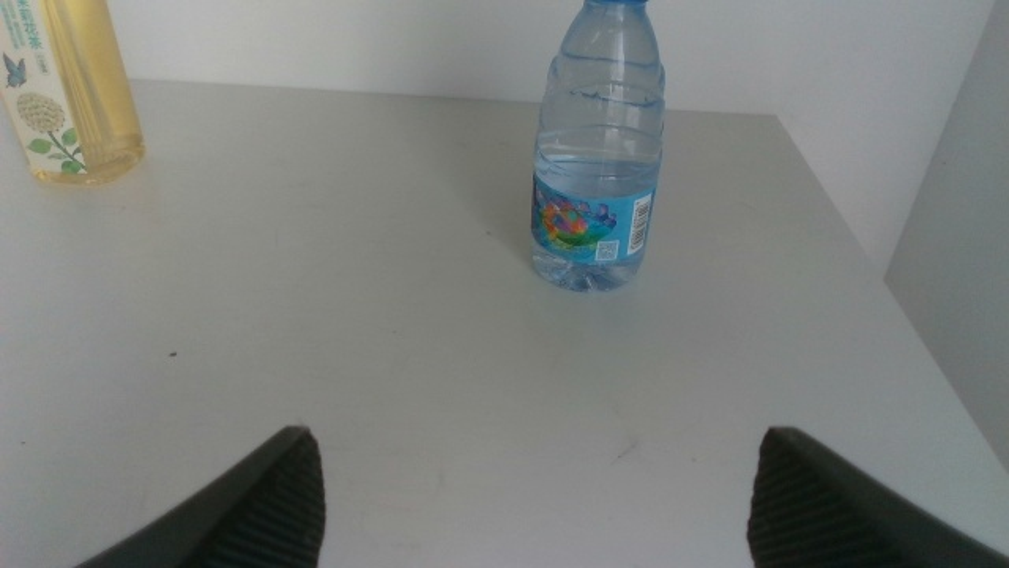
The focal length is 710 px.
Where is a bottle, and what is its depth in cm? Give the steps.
Location: (604, 103)
Edge pixels: (537, 141), (661, 148)
Apparent size = sqrt((661 - 537)^2 + (148 - 141)^2) = 124 px
Actual size ≈ 6.2 cm
Distance = focal length * actual size / apparent size = 710 * 6.2 / 124 = 35.5 cm
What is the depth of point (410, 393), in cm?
32.4
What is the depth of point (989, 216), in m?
0.540
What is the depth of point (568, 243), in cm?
37.2
